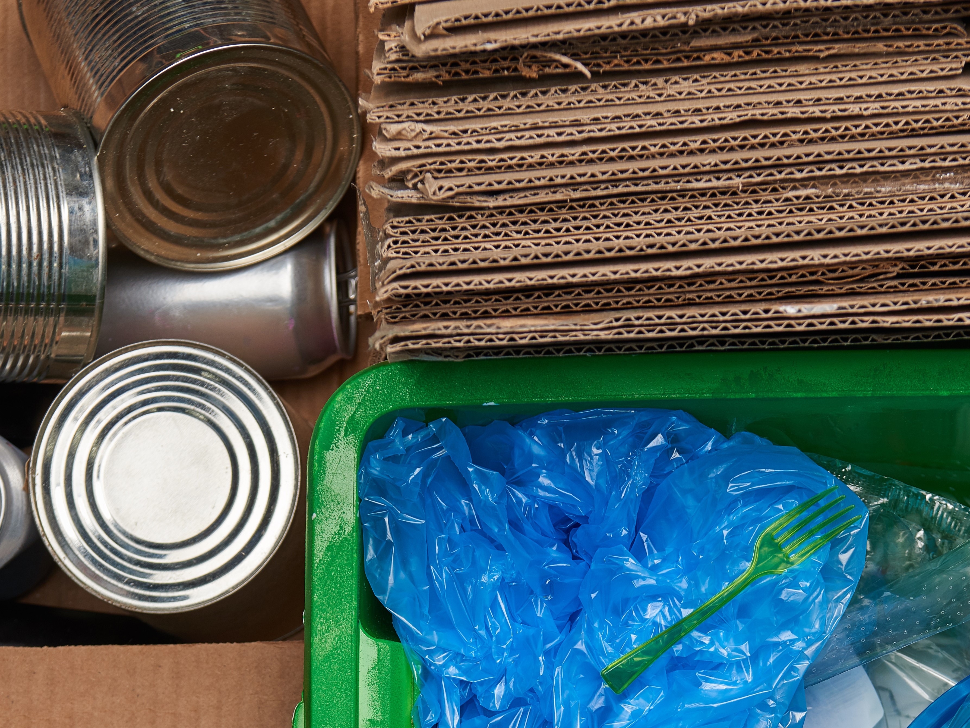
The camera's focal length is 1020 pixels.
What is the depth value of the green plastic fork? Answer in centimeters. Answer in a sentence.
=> The camera is separated from the green plastic fork by 28.3 centimeters.
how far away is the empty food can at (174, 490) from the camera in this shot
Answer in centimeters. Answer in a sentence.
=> The depth at the empty food can at (174, 490) is 32.8 centimeters.
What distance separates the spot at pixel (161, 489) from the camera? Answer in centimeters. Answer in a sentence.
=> From the lens, the spot at pixel (161, 489) is about 32.7 centimeters away.
